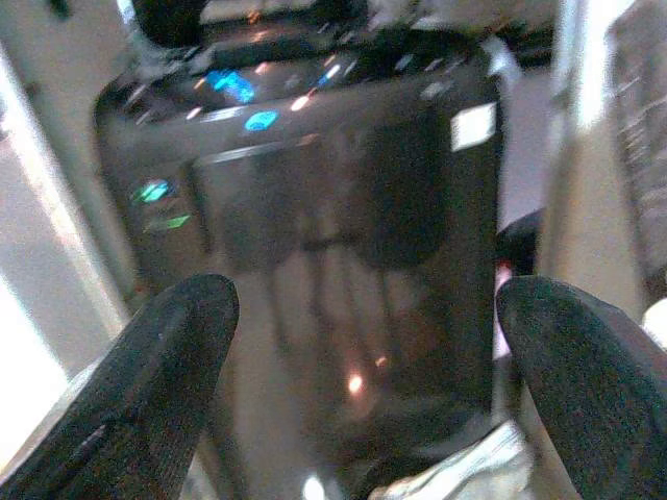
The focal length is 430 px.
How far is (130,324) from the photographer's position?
0.07 meters

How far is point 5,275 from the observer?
35.0cm

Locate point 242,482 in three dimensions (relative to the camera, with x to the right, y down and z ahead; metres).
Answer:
(-0.156, 0.384, 0.696)

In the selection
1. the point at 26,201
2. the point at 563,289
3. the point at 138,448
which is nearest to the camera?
the point at 138,448

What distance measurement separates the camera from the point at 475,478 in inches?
29.98

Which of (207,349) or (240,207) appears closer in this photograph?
(207,349)

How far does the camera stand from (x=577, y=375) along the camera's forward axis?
0.07m

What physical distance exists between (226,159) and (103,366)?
15.79 inches

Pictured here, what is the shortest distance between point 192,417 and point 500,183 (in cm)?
53.3

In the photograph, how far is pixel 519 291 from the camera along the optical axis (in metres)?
0.10

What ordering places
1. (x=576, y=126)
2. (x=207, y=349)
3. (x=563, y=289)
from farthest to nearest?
(x=576, y=126), (x=563, y=289), (x=207, y=349)

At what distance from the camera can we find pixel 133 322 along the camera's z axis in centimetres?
7.5

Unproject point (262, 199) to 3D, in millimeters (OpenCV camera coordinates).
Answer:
(-82, -54, 464)

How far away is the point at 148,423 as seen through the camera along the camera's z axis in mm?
65

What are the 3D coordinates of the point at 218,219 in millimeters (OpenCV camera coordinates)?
(-130, -33, 464)

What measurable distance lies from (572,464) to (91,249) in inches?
18.31

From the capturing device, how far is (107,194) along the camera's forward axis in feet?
1.43

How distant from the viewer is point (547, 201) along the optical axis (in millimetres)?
570

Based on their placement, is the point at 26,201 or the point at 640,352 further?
the point at 26,201

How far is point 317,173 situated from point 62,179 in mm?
257

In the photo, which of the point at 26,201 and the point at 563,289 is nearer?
the point at 563,289

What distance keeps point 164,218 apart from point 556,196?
486mm

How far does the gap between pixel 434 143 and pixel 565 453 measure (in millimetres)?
443
